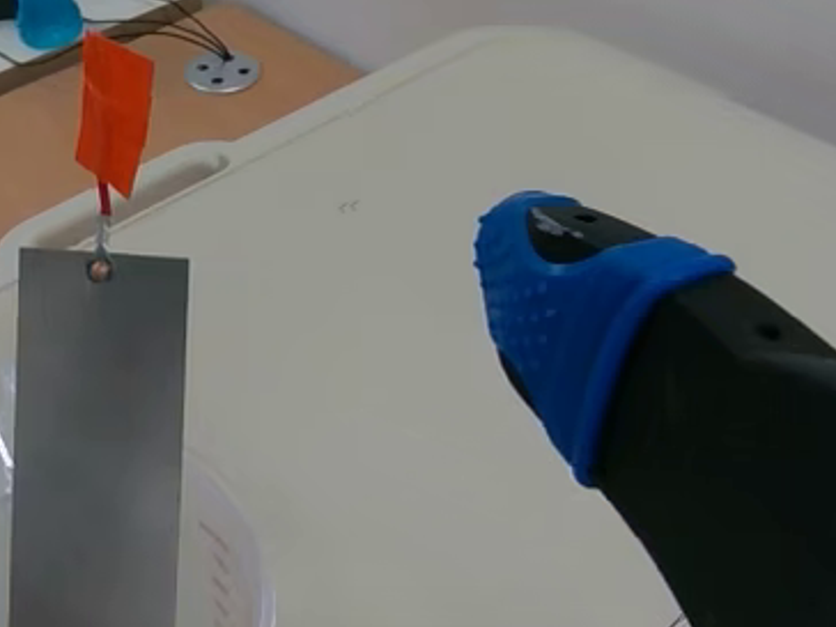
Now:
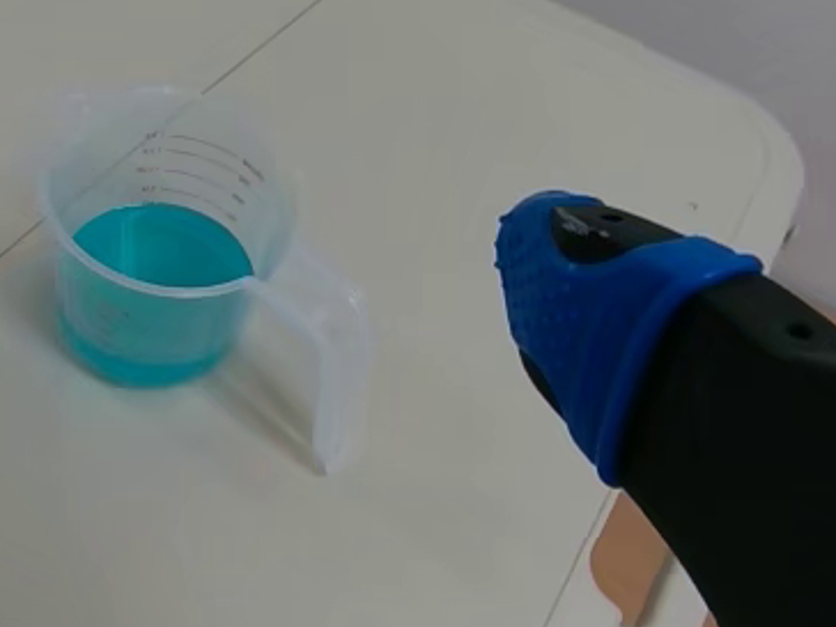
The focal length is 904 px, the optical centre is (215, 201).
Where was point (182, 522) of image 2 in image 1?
out of view
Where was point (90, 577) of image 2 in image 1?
out of view
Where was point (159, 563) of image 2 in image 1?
out of view
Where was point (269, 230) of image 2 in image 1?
out of view
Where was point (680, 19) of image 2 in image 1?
out of view
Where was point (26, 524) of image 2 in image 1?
out of view
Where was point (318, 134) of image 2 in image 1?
out of view
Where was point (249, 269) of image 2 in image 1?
out of view
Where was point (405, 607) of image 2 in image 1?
out of view
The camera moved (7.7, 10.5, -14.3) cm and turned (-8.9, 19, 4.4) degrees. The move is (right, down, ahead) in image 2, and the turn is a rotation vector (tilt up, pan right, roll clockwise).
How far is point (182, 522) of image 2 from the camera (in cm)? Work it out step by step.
In image 1: out of view, so can't triangulate
Estimated depth ≈ 31.8 cm
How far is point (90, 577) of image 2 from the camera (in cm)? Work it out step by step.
In image 1: out of view, so can't triangulate
Estimated depth ≈ 30.2 cm
